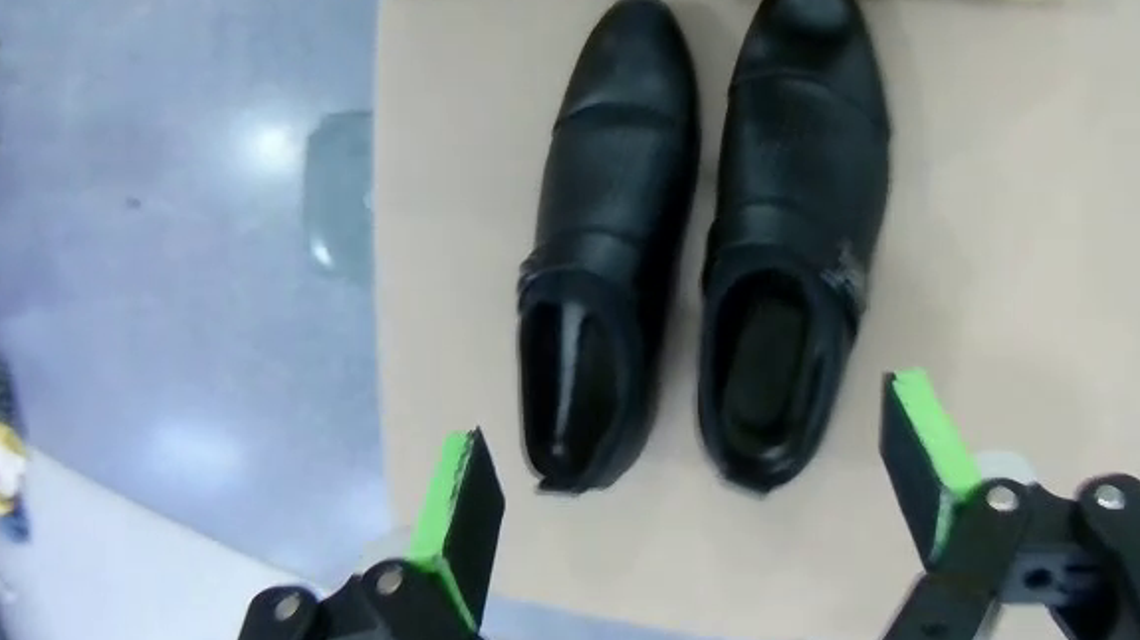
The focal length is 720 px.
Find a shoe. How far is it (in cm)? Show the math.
Location: (619, 175)
Edges: (536, 232), (676, 257)
Span in pixels = sqrt((676 - 536)^2 + (257 - 232)^2) = 142 px
True span ≈ 7.3 cm
Distance = focal length * true span / span in pixels = 720 * 7.3 / 142 = 37.0 cm
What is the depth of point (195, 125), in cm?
171.5
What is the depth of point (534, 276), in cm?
35.5
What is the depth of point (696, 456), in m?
0.429
